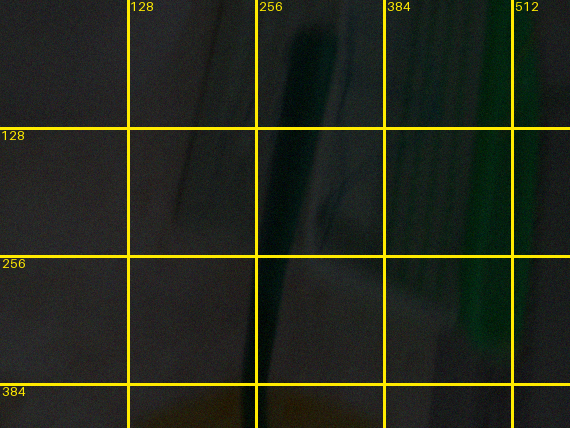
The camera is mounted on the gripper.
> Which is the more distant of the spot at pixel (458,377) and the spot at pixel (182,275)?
The spot at pixel (458,377)
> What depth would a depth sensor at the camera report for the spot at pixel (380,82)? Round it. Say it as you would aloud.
Forty-six centimetres
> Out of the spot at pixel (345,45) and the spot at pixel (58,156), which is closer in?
The spot at pixel (58,156)
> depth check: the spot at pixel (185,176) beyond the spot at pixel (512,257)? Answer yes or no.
No
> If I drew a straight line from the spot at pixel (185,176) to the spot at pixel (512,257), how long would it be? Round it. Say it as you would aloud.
Forty-nine centimetres
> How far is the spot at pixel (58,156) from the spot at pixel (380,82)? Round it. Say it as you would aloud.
Thirty-four centimetres
